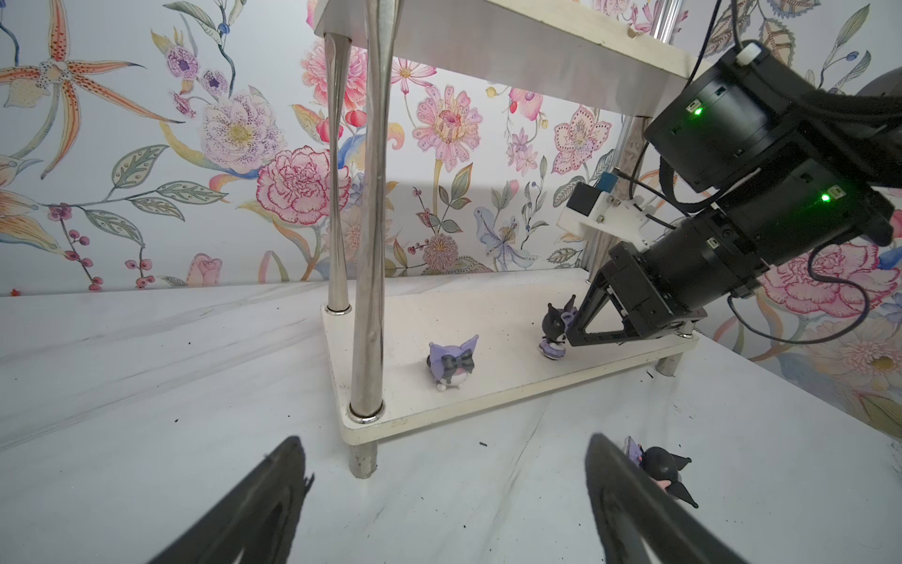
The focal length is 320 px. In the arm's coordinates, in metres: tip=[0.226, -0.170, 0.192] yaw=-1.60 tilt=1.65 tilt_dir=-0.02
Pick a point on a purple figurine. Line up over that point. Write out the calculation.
Purple figurine: pixel (451, 363)
Where the gripper would land: below the picture
Error right in the picture: about 0.020 m
Error up in the picture: about 0.158 m
Picture right, in the arm's axes = (cos(yaw), sin(yaw)) = (cos(-1.60), sin(-1.60)) = (-0.029, -1.000)
Picture up, in the arm's axes = (-sin(yaw), cos(yaw)) = (1.000, -0.029)
Move = error right * picture right + error up * picture up = 0.020 * (-0.029, -1.000) + 0.158 * (1.000, -0.029) = (0.157, -0.025) m
Target = tip + move = (0.226, -0.170) + (0.157, -0.025) = (0.383, -0.195) m
Distance to move = sqrt(0.157^2 + (-0.025)^2) = 0.159 m
Lined up to begin with (within 0.02 m)? 0.159 >= 0.02, so no
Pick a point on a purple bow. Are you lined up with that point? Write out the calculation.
Purple bow: pixel (568, 319)
Where the gripper would land: below the picture
Error right in the picture: about 0.145 m
Error up in the picture: about 0.225 m
Picture right, in the arm's axes = (cos(yaw), sin(yaw)) = (cos(-1.60), sin(-1.60)) = (-0.029, -1.000)
Picture up, in the arm's axes = (-sin(yaw), cos(yaw)) = (1.000, -0.029)
Move = error right * picture right + error up * picture up = 0.145 * (-0.029, -1.000) + 0.225 * (1.000, -0.029) = (0.221, -0.152) m
Target = tip + move = (0.226, -0.170) + (0.221, -0.152) = (0.447, -0.322) m
Distance to move = sqrt(0.221^2 + (-0.152)^2) = 0.268 m
Lined up (within 0.02 m)? 0.268 >= 0.02, so no
